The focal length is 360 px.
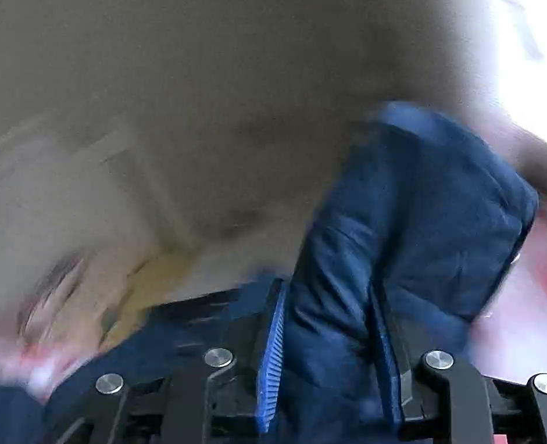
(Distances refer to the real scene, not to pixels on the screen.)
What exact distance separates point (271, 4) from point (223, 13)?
0.443 feet

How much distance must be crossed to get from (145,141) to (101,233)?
0.377 meters

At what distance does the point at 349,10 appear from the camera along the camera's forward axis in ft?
1.988

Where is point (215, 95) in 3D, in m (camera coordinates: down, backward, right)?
(-0.352, -0.964, -0.169)

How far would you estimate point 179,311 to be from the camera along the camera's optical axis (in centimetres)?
41.7

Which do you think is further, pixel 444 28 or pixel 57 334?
pixel 57 334

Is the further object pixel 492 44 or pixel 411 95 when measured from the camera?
pixel 411 95

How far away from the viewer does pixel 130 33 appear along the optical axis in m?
0.896

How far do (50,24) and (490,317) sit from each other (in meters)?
1.323

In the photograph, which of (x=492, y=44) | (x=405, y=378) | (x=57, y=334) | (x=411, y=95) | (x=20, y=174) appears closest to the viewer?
(x=405, y=378)

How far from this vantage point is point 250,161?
1040 millimetres

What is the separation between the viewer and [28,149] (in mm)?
1049

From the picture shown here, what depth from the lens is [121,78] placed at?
951 millimetres

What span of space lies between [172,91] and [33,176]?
633 mm

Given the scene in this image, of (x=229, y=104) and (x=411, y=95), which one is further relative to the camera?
(x=229, y=104)

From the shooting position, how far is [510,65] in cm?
26.8

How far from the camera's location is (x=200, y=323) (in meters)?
0.363

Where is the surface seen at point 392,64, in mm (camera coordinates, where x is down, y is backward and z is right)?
(-293, -595, 214)

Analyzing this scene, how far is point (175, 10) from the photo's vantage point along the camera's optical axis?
865 millimetres

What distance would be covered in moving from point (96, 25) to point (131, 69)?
0.199 m

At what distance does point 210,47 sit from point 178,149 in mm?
312

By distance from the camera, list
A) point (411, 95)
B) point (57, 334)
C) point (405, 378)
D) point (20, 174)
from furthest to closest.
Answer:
point (20, 174), point (57, 334), point (411, 95), point (405, 378)

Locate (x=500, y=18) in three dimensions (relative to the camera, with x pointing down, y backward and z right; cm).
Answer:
(-18.8, -24.1, 20.3)
